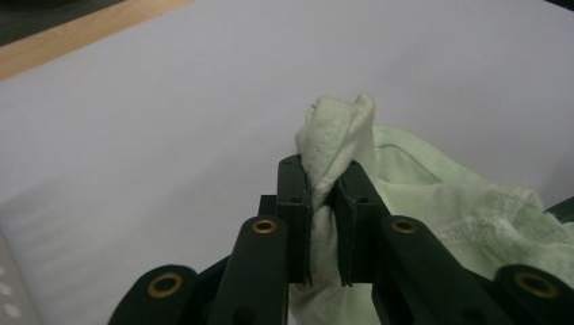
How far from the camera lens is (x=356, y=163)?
102 millimetres

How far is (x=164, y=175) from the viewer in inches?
9.16

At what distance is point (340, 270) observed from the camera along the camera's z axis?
8.3 centimetres

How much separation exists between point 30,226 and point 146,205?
0.264 feet

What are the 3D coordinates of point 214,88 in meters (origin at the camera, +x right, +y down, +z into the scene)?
(-0.071, -0.072, 0.284)

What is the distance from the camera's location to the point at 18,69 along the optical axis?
321 mm

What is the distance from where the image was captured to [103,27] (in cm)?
36.7

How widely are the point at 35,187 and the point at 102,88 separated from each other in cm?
10.8

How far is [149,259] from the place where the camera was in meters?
0.198

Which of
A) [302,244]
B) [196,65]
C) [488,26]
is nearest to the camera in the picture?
[302,244]

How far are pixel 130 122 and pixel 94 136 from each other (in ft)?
0.103

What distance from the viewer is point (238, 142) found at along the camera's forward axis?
25.1 cm

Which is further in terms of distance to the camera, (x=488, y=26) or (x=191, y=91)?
(x=488, y=26)

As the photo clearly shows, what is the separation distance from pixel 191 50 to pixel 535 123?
347mm

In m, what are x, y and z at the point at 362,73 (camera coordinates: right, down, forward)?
(0.077, -0.091, 0.300)

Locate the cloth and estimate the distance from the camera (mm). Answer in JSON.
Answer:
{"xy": [330, 145], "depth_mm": 99}

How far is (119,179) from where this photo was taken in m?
0.230

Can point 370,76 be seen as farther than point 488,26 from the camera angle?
No
